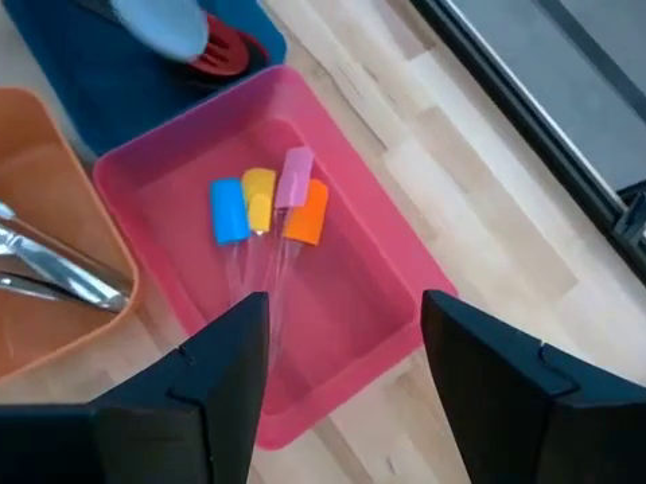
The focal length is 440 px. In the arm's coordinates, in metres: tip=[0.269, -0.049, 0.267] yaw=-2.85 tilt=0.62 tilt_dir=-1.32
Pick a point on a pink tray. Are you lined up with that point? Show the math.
Pink tray: pixel (342, 342)
Going straight down, the gripper lands at: (315, 343)
Error right in the image ≈ 0.023 m
Error up in the image ≈ 0.001 m
Image right, in the arm's axes = (cos(yaw), sin(yaw)) = (cos(-2.85), sin(-2.85)) = (-0.958, -0.287)
Image up, in the arm's axes = (-sin(yaw), cos(yaw)) = (0.287, -0.958)
Move = error right × image right + error up × image up = 0.023 × (-0.958, -0.287) + 0.001 × (0.287, -0.958) = (-0.022, -0.008) m
Target = tip + move = (0.269, -0.049) + (-0.022, -0.008) = (0.247, -0.057) m
Length of the move = √((-0.022)² + (-0.008)²) = 0.023 m
Lined up (within 0.02 m)? 0.023 ≥ 0.02, so no
